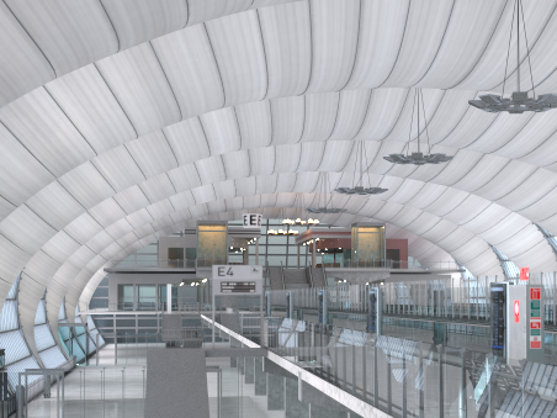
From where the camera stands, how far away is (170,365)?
31843 mm

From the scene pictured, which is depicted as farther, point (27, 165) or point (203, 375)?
point (27, 165)

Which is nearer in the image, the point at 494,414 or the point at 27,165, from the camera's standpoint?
the point at 494,414

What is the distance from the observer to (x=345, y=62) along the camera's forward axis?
4892 cm

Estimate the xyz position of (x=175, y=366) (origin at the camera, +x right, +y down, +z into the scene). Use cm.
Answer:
(-294, 455, 3176)

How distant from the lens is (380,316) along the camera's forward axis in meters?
34.6

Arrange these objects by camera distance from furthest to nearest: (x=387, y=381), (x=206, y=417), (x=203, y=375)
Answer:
(x=203, y=375) > (x=206, y=417) > (x=387, y=381)

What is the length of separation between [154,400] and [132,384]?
24020 millimetres

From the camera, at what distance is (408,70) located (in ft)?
166

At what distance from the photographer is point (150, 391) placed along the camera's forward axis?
99.0ft

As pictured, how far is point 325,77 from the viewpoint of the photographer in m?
50.3

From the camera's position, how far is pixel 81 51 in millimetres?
31991

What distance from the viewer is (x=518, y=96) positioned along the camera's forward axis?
4199cm

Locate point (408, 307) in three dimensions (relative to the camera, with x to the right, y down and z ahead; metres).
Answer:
(5.04, 3.82, 42.09)

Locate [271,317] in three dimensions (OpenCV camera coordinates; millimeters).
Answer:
(-190, 3147, 31766)

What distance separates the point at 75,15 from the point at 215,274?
9.07m

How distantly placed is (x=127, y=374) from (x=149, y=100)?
1375cm

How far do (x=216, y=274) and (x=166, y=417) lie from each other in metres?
6.77

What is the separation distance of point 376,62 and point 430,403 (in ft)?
126

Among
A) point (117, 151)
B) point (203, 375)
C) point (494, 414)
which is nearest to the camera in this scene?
point (494, 414)

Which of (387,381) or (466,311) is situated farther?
(466,311)

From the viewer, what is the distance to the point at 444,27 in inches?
1853

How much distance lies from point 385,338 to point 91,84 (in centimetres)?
3260
